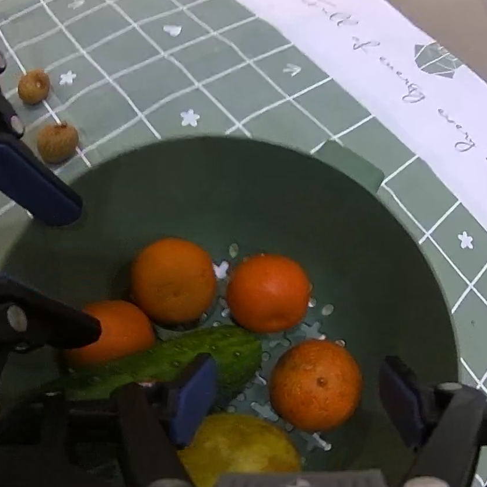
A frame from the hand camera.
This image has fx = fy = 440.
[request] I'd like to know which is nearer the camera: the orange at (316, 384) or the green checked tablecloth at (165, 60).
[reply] The orange
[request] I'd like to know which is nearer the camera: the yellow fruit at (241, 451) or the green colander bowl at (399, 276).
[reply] The yellow fruit
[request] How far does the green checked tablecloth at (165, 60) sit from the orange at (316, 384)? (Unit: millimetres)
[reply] 260 mm
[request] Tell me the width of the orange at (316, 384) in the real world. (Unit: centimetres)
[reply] 4.4 cm
